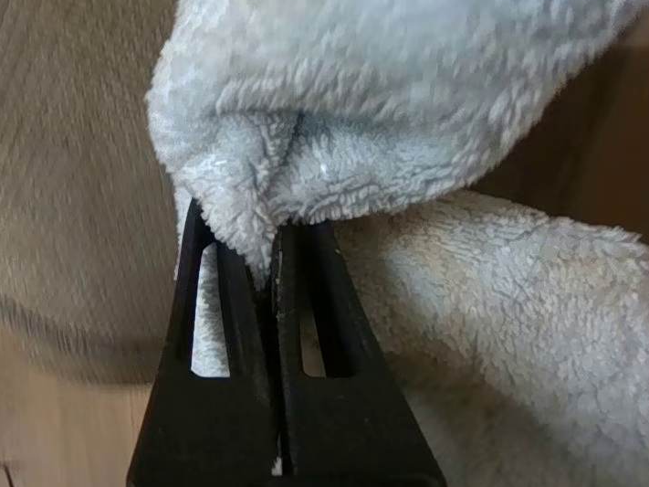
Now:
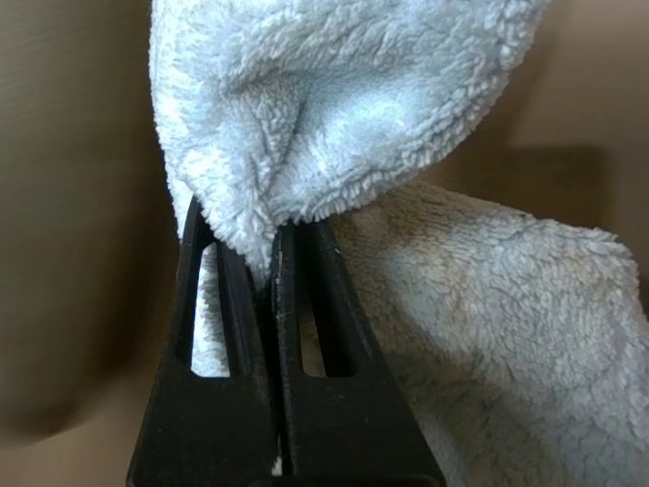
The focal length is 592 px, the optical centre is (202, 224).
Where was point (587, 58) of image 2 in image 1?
out of view
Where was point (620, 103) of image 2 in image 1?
out of view
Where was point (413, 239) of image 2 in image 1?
moved
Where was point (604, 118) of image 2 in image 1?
out of view
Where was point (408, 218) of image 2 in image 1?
on the gripper
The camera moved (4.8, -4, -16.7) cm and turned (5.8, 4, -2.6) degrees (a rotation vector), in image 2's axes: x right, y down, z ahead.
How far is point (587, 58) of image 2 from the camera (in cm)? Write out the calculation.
Match in image 1: out of view, so can't triangulate
Estimated depth: about 19.9 cm
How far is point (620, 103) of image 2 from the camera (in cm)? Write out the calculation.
Match in image 1: out of view, so can't triangulate
Estimated depth: about 19.4 cm
